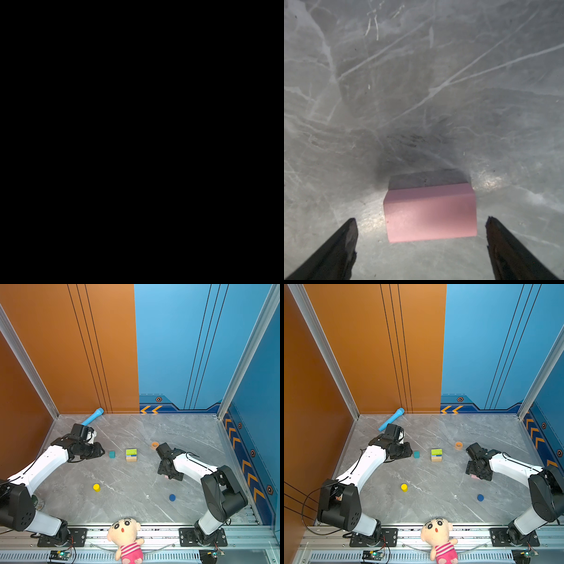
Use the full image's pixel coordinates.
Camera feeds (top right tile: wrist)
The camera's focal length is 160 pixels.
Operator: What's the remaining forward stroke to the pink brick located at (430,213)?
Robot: approximately 0.9 cm
